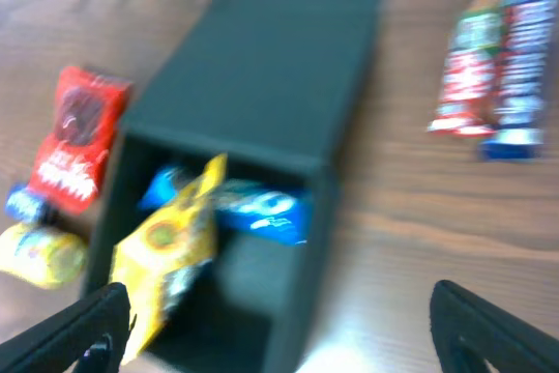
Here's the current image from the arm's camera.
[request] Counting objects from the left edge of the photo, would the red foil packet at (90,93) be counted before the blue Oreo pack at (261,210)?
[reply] Yes.
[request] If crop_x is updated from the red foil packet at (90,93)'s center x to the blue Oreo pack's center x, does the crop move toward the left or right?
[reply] Right.
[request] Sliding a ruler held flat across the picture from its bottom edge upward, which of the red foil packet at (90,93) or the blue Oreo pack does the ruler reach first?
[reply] The blue Oreo pack.
